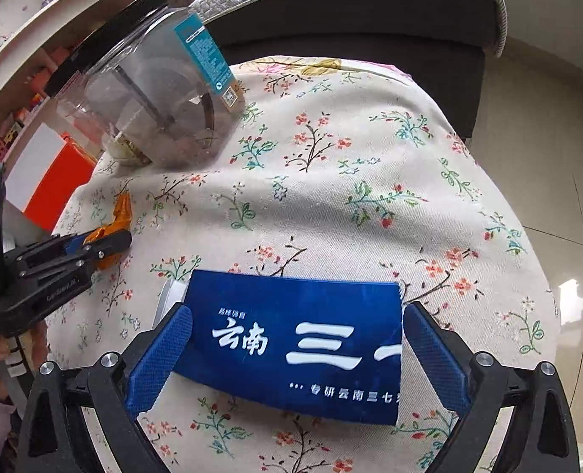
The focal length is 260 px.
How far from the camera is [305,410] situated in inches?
3.16

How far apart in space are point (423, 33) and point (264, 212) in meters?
0.345

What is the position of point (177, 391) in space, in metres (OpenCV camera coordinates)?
(-0.075, 0.101, 0.137)

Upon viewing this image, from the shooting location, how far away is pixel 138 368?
6.6 centimetres

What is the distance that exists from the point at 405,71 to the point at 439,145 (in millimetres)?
247

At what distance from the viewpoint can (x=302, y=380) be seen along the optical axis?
0.281 feet

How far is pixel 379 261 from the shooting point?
13.9 centimetres

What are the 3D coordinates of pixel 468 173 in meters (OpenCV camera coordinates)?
(0.137, -0.049, 0.165)

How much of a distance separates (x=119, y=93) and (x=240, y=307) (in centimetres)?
18.0

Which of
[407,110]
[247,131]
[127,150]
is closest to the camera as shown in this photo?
[407,110]

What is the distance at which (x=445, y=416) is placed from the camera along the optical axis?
0.290 feet

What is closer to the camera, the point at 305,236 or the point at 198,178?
the point at 305,236

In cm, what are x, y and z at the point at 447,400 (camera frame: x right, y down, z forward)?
(5.1, 5.5, 6.2)

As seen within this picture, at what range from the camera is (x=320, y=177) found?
159 mm

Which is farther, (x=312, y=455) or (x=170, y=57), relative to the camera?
(x=170, y=57)

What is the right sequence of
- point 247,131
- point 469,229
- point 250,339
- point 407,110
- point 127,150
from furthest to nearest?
point 127,150 → point 247,131 → point 407,110 → point 469,229 → point 250,339

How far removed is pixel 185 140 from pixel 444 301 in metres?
0.223

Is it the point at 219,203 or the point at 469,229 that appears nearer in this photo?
the point at 469,229

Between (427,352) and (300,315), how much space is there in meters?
0.052

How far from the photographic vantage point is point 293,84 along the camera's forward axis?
0.221 meters

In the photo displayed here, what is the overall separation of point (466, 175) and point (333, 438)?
199 mm

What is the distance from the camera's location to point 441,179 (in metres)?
0.160

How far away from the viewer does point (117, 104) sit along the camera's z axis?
0.522 feet
